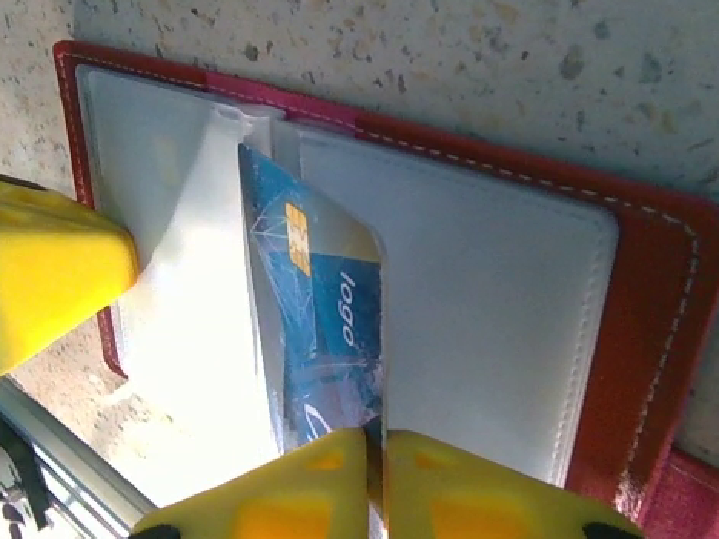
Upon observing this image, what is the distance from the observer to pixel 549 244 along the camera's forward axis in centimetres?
8.5

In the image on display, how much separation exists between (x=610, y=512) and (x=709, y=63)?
2.05 inches

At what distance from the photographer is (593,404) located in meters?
0.092

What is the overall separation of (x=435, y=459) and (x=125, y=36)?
117 mm

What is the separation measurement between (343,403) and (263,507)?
0.138 ft

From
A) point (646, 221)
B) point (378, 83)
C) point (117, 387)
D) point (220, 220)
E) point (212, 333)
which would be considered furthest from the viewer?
point (117, 387)

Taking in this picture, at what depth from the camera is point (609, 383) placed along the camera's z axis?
0.291ft

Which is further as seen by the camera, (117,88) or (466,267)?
(117,88)

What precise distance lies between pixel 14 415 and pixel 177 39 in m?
0.311

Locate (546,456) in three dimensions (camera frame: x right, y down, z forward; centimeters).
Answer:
(3.1, 3.1, 10.2)

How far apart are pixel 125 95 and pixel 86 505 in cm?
26.6

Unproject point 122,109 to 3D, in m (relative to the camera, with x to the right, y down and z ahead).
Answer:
(-0.057, -0.038, 0.143)

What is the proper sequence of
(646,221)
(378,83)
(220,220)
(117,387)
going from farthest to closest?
(117,387), (220,220), (378,83), (646,221)

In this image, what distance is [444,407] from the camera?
0.112 meters

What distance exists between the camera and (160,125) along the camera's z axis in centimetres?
13.4

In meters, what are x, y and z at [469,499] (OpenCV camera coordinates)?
(0.013, 0.027, 0.072)

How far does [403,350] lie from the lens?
11.3cm

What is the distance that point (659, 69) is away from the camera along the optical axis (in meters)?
0.071

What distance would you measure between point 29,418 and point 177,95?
279mm

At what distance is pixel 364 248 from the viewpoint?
0.336ft

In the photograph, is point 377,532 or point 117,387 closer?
point 377,532

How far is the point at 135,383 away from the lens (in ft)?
0.666

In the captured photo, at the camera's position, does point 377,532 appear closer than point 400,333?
Yes
